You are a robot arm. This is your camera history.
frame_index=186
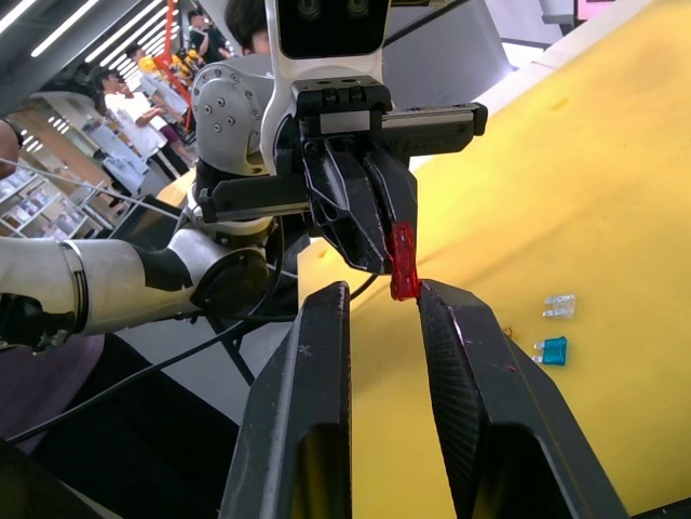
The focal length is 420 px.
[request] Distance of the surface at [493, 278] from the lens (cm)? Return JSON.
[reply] {"value_cm": 32.1}
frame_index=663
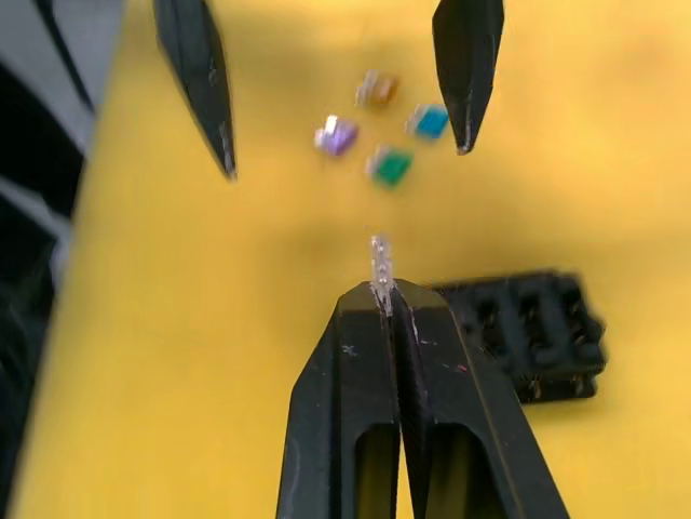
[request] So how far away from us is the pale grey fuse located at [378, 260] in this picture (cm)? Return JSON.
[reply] {"value_cm": 10.2}
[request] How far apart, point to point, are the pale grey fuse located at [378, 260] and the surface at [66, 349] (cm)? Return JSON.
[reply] {"value_cm": 16.9}
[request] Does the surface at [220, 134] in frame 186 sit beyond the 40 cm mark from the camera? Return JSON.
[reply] {"value": false}
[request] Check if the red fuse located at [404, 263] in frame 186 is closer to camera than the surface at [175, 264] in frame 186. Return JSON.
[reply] {"value": true}
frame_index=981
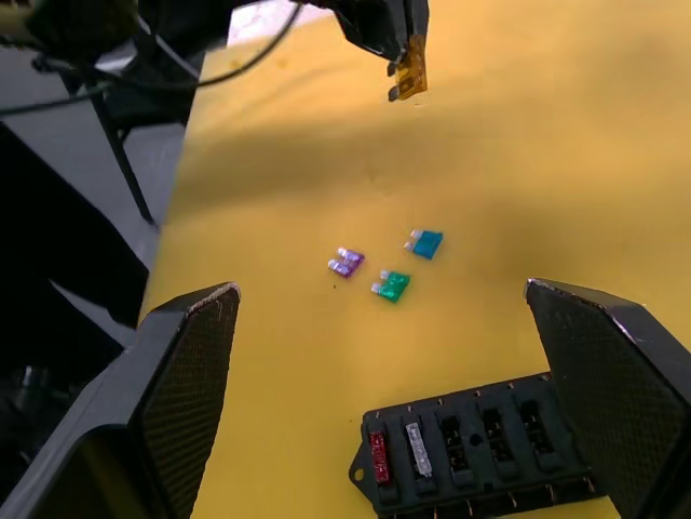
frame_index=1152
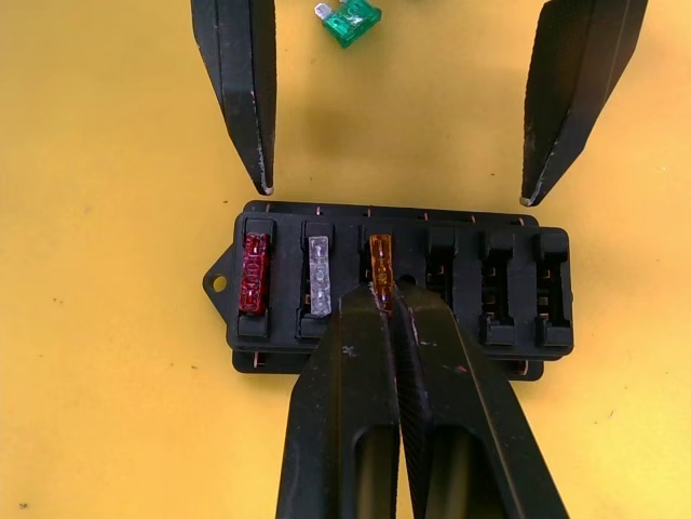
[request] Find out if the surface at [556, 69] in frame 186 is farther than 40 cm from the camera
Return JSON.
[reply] {"value": true}
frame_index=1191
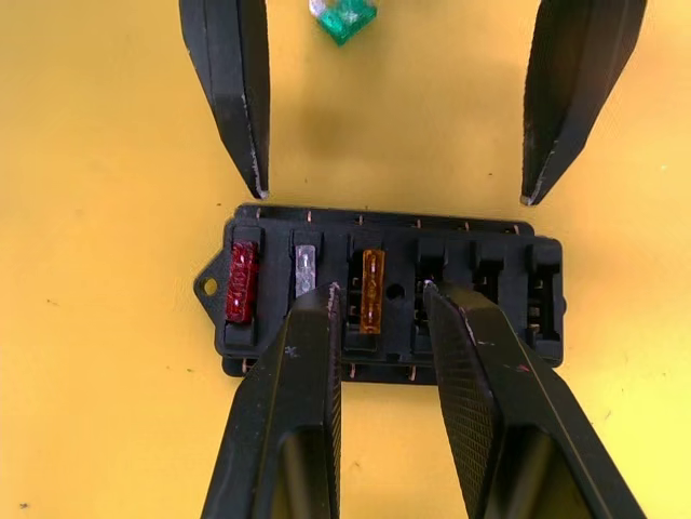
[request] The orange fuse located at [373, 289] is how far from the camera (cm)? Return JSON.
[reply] {"value_cm": 10.6}
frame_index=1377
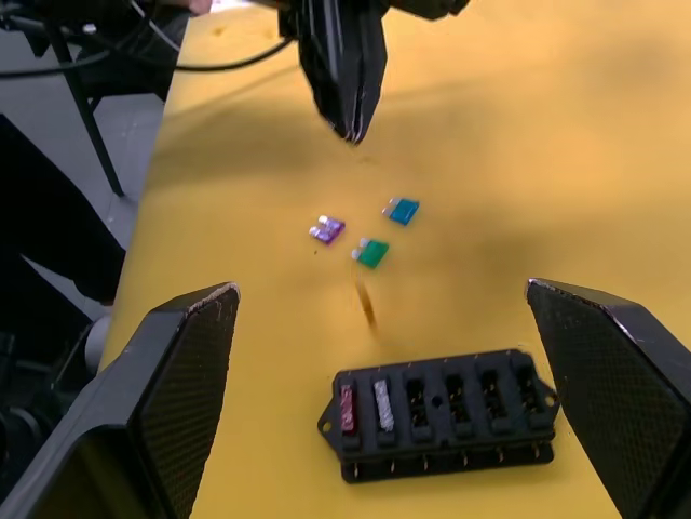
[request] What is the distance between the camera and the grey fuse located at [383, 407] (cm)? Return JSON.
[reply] {"value_cm": 17.1}
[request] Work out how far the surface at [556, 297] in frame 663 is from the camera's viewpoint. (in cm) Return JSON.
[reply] {"value_cm": 14.9}
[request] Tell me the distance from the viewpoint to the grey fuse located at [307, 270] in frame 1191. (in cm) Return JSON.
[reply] {"value_cm": 10.6}
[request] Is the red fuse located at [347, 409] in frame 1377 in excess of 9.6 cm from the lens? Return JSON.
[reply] {"value": true}
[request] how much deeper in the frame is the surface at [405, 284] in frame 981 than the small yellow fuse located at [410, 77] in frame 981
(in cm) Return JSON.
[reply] {"value_cm": 5.5}
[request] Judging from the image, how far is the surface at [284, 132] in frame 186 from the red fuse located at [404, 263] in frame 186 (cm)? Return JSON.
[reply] {"value_cm": 10.0}
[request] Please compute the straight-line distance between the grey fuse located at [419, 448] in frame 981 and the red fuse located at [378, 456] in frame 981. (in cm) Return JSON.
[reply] {"value_cm": 1.6}
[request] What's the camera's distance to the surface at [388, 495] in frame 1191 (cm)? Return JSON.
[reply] {"value_cm": 11.0}
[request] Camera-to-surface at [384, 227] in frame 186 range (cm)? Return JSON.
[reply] {"value_cm": 11.2}
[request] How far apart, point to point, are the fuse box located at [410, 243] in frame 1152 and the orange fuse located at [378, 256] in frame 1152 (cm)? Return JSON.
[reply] {"value_cm": 1.0}
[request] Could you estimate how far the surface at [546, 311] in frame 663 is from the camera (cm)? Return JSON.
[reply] {"value_cm": 14.7}
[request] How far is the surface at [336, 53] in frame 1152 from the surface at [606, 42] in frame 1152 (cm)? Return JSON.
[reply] {"value_cm": 8.4}
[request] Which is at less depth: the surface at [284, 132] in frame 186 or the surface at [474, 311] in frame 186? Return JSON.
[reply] {"value": "surface at [474, 311] in frame 186"}
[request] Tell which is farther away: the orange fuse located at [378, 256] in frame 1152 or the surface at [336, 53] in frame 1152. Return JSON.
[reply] {"value": "surface at [336, 53] in frame 1152"}
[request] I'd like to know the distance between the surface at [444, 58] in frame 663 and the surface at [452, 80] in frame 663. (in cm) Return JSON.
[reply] {"value_cm": 1.1}
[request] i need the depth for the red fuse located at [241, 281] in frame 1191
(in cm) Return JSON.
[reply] {"value_cm": 10.2}
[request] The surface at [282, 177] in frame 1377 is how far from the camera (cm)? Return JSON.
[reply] {"value_cm": 29.6}
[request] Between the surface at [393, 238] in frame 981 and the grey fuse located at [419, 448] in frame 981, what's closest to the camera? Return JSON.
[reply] {"value": "grey fuse located at [419, 448] in frame 981"}
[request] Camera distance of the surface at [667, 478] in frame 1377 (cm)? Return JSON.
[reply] {"value_cm": 6.2}
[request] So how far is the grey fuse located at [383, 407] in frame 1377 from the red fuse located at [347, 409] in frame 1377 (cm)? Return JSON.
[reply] {"value_cm": 1.5}
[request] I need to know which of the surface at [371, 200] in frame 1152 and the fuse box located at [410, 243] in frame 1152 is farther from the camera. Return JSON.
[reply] {"value": "surface at [371, 200] in frame 1152"}
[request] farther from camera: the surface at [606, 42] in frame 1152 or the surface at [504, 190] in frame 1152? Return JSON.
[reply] {"value": "surface at [504, 190] in frame 1152"}
